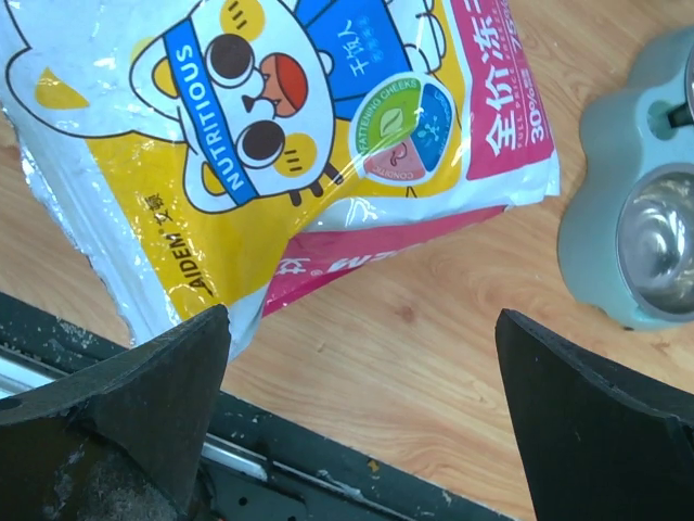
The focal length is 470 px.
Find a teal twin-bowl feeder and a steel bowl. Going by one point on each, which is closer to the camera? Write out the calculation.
Teal twin-bowl feeder: pixel (688, 135), depth ≈ 39.6 cm
Steel bowl: pixel (678, 227), depth ≈ 43.6 cm
Comparison: 39.6 < 43.6
Closer: teal twin-bowl feeder
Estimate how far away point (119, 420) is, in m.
0.08
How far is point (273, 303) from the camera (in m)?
0.30
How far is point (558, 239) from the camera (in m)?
0.42
